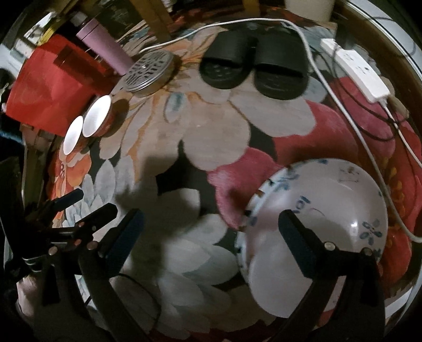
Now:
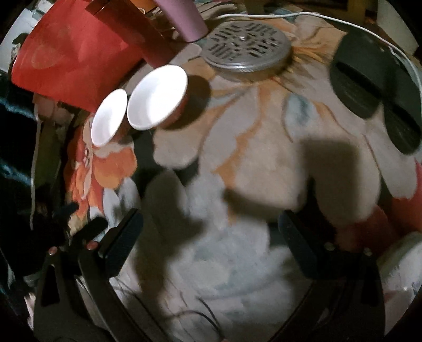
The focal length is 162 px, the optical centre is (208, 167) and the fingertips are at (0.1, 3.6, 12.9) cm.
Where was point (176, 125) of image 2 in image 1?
[110, 132]
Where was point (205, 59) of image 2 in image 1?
[124, 87]
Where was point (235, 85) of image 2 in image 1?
[141, 99]
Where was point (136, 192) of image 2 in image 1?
[91, 181]
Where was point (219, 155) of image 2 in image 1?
[129, 143]
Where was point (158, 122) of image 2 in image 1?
[96, 130]
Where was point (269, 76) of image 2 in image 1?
[161, 86]
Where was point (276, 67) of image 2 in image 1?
[164, 79]
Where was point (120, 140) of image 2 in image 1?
[82, 151]
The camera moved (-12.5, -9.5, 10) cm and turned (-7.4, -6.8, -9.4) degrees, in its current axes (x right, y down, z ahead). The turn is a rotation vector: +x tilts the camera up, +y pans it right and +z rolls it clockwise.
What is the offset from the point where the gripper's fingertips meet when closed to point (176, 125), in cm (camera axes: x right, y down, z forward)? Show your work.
Same point in image 1: (110, 132)
Lens distortion: too large to triangulate
Estimated depth ≈ 24.5 cm
Right of the camera ≈ -5.0 cm
Down from the camera ≈ -6.6 cm
From the fingertips = (right, down, depth) - fingertips = (-5.0, -6.6, 24.5) - (0.1, 3.6, 12.9) = (-5.1, -10.2, 11.6) cm
Is that point where the fingertips would close? no
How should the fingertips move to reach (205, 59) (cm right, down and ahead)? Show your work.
Same point in image 1: (124, 87)
Lens distortion: too large to triangulate
Estimated depth ≈ 20.8 cm
Right of the camera ≈ -0.4 cm
Down from the camera ≈ -16.5 cm
From the fingertips = (right, down, depth) - fingertips = (-0.4, -16.5, 20.8) - (0.1, 3.6, 12.9) = (-0.5, -20.1, 7.9) cm
Is that point where the fingertips would close? no
